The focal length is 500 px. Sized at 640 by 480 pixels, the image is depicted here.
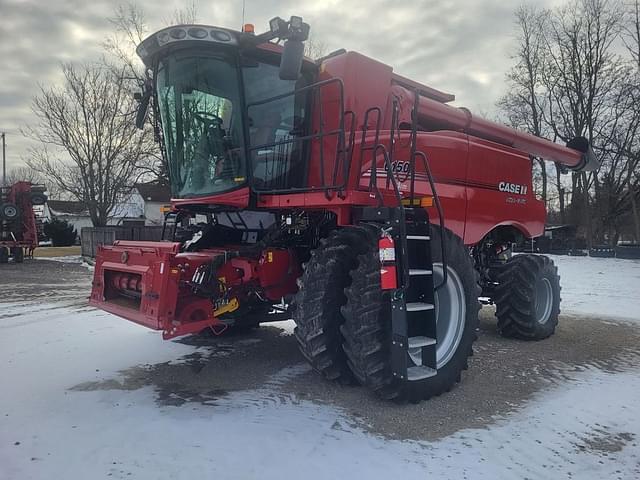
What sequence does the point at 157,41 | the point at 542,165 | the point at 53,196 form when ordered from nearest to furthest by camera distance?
the point at 157,41
the point at 542,165
the point at 53,196

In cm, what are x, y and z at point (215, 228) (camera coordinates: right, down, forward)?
(-122, -13, 588)

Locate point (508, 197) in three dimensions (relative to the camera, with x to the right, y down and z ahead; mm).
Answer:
(2346, -529, 6266)

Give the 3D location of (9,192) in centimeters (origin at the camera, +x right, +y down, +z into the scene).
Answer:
(-1192, -182, 1933)

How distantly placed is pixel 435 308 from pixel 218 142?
257cm

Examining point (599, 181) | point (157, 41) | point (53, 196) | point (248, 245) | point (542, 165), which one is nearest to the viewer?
point (157, 41)

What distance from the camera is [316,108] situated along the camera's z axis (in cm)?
498

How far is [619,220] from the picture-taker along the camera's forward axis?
32.2 metres

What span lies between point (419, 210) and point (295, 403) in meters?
1.91

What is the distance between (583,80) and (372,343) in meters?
29.8

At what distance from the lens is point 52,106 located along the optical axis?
877 inches

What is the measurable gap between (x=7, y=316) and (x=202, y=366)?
469 centimetres

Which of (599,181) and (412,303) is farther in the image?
(599,181)

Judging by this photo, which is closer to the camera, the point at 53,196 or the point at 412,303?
the point at 412,303

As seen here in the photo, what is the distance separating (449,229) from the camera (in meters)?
4.96

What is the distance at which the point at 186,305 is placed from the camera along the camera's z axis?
446 cm

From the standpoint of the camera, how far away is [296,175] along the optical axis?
4.96 metres

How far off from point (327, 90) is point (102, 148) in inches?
788

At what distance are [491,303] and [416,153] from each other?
3503mm

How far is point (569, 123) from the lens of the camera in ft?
93.9

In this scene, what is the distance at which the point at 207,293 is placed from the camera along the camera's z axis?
4.55m

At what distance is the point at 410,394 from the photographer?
157 inches

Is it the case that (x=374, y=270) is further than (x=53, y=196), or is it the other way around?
(x=53, y=196)
